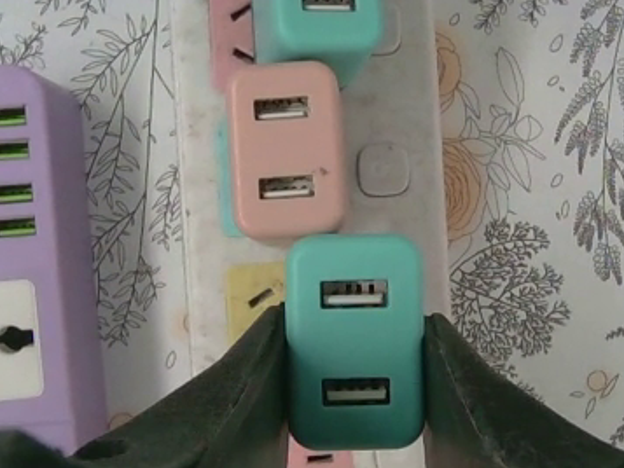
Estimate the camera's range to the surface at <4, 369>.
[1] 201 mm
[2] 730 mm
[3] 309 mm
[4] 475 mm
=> [1]
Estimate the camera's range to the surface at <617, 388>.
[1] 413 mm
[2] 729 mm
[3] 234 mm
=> [3]
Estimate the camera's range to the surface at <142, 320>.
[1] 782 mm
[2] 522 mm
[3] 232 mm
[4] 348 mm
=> [3]
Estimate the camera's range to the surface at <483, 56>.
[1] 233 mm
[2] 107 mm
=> [1]
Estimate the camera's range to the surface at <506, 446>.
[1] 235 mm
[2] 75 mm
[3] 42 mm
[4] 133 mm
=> [2]
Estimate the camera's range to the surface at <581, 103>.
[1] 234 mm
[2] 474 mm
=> [1]
